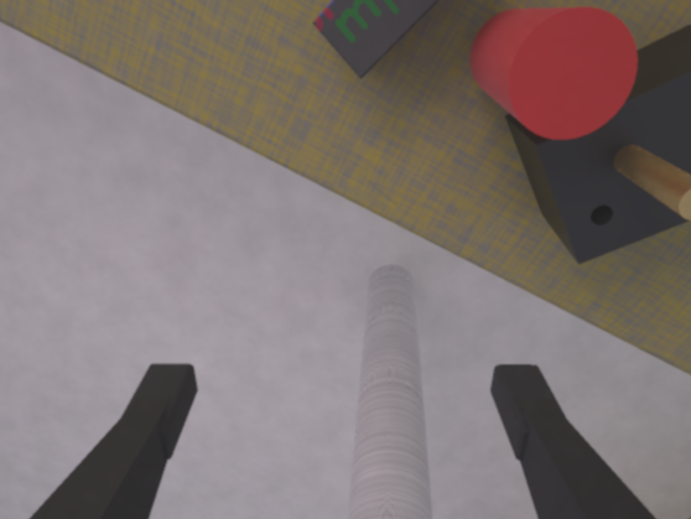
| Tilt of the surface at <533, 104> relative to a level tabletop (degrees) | 0 |
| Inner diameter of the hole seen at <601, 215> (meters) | 0.006 |
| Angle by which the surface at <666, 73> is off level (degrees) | 90 |
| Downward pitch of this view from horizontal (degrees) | 65 |
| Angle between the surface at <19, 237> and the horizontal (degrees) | 0 |
